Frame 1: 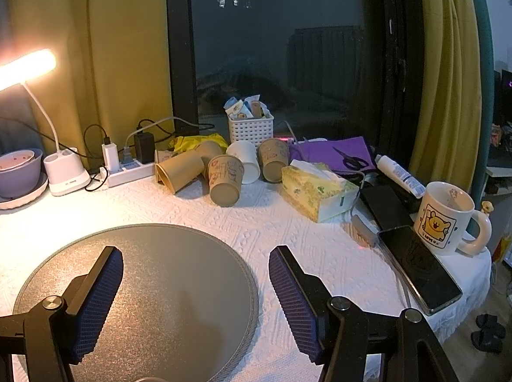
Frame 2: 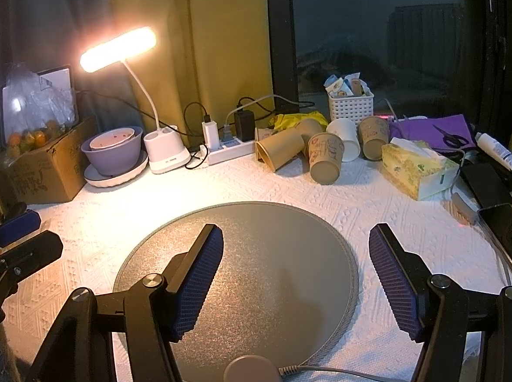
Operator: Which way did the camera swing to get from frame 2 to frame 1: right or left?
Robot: right
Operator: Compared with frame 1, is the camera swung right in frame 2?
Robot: no
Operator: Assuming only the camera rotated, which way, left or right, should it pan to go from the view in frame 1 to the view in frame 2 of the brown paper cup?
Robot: left
